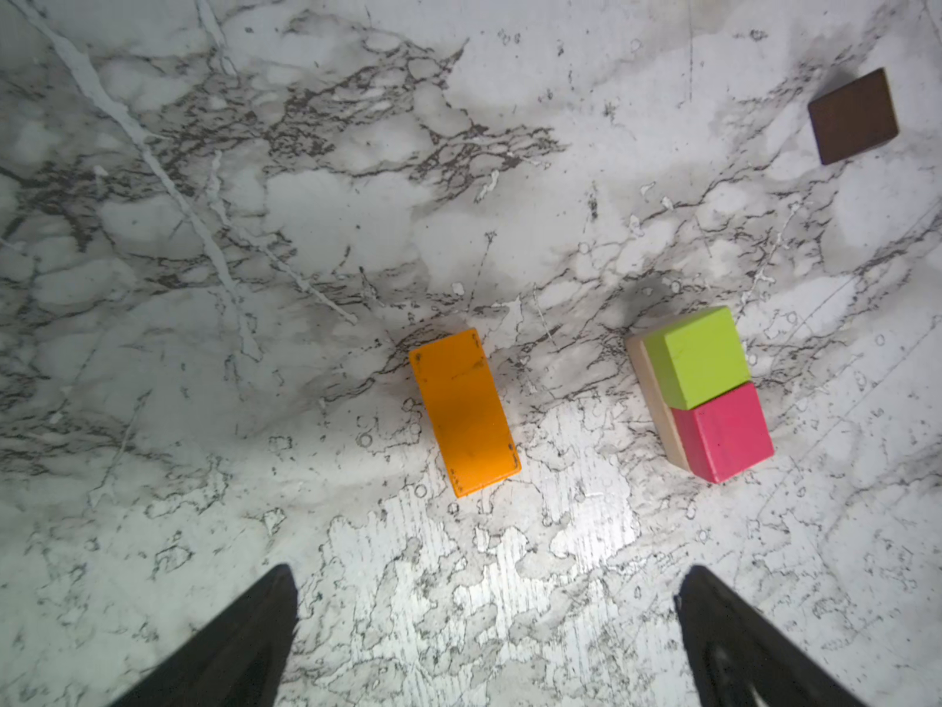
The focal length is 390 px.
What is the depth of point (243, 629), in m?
0.073
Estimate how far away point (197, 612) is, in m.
0.155
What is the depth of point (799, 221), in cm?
19.4
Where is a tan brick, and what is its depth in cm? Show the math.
Pixel: (654, 407)
Edge pixels: (634, 336), (677, 465)
Apparent size = sqrt((677 - 634)^2 + (465 - 336)^2) = 136 px
True size: about 5.9 cm
Depth = focal length * true size / apparent size = 390 * 5.9 / 136 = 16.9 cm
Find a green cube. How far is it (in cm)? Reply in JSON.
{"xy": [697, 364], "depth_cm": 15.4}
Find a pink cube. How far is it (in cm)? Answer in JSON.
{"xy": [725, 432], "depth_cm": 15.6}
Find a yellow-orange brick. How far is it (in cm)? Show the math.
Pixel: (465, 411)
Edge pixels: (432, 425), (500, 401)
Apparent size = sqrt((500 - 432)^2 + (425 - 401)^2) = 72 px
True size: about 2.8 cm
Depth = focal length * true size / apparent size = 390 * 2.8 / 72 = 15.2 cm
